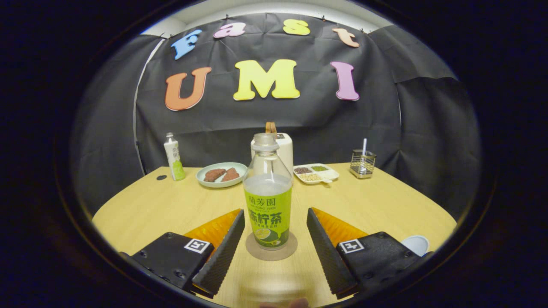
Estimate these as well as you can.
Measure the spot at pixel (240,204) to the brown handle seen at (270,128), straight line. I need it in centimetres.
27.1 cm.
